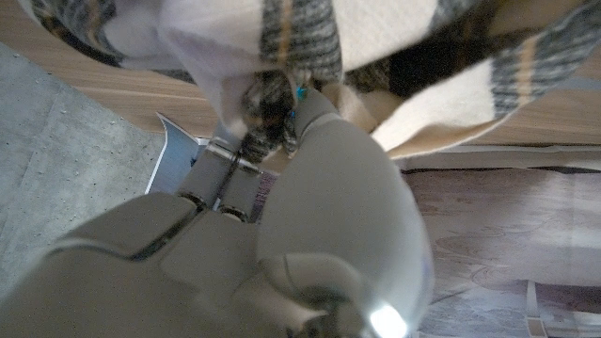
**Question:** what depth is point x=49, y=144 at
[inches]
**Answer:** 13.1 in

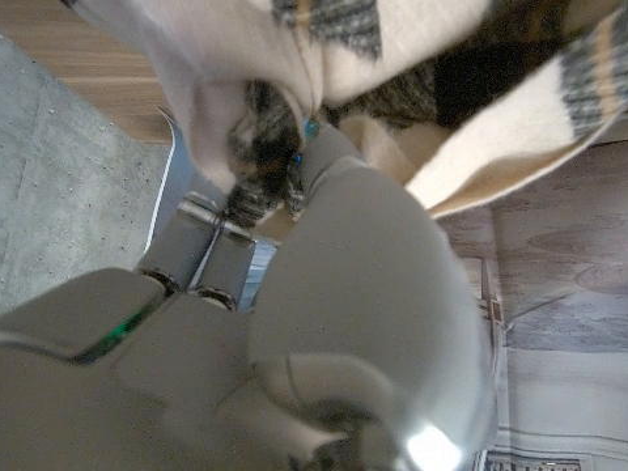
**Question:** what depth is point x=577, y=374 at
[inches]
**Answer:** 13.2 in

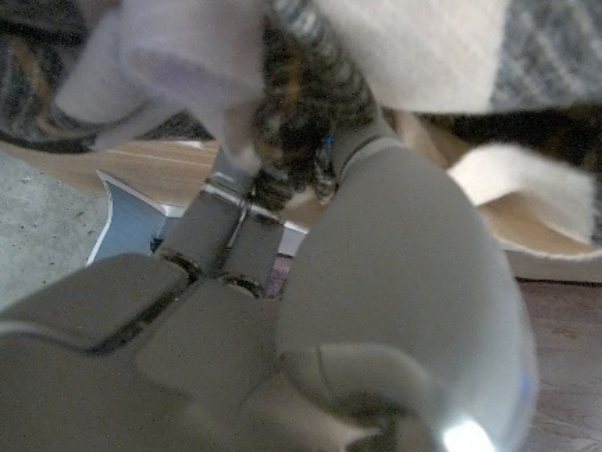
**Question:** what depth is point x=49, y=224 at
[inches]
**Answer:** 19.8 in

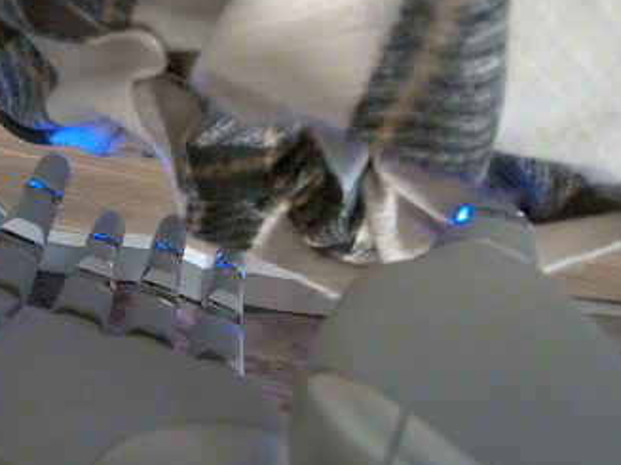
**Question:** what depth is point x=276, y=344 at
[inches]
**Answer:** 17.1 in

